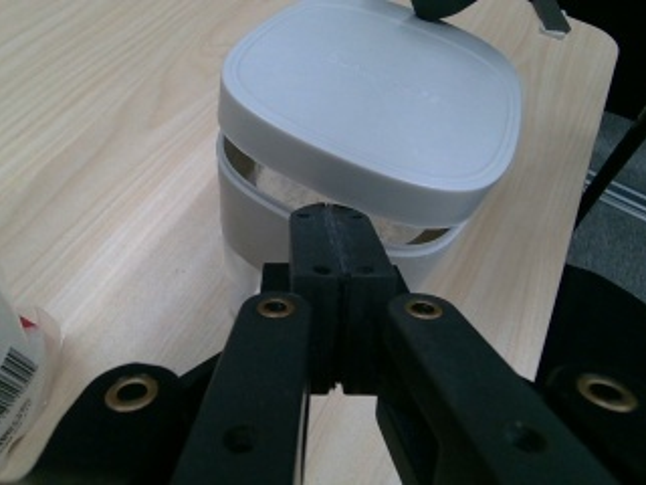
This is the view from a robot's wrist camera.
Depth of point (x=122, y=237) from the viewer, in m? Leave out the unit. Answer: 0.214
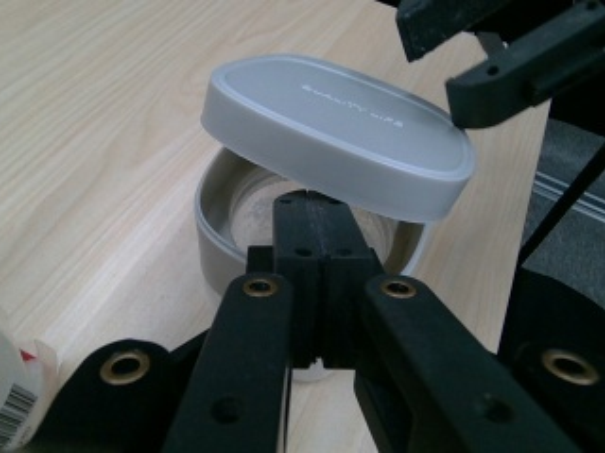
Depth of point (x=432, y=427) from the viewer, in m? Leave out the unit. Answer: 0.052
